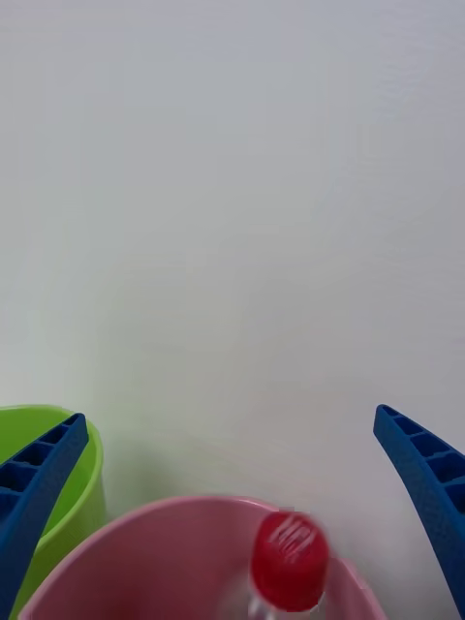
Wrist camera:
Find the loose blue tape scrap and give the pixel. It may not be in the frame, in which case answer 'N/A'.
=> N/A
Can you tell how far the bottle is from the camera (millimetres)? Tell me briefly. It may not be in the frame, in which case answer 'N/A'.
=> Close to 200mm.
